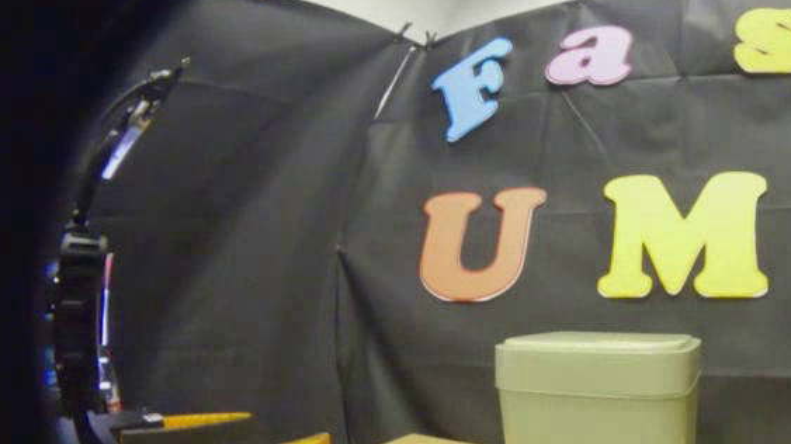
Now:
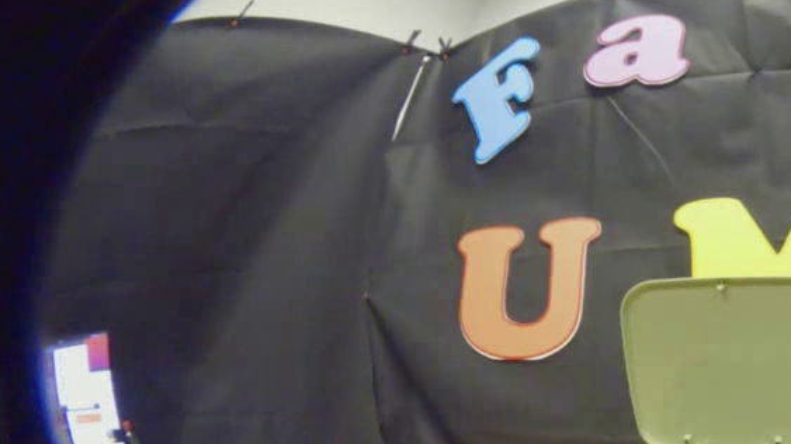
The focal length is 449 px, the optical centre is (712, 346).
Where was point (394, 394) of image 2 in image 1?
[353, 334]
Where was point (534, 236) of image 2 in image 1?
[489, 201]
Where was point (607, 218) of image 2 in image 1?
[551, 189]
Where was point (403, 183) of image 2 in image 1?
[382, 154]
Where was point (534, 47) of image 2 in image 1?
[507, 46]
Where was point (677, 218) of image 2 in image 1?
[607, 190]
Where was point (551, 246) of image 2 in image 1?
[503, 210]
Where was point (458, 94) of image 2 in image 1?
[437, 82]
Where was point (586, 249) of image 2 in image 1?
[531, 213]
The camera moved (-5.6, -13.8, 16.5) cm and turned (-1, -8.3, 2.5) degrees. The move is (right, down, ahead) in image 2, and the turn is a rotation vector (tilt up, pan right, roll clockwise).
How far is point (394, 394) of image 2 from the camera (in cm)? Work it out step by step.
In image 1: (353, 334)
Lens distortion: too large to triangulate
Depth: about 84.2 cm
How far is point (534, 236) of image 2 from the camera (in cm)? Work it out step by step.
In image 1: (489, 201)
Lens distortion: too large to triangulate
Depth: about 80.9 cm
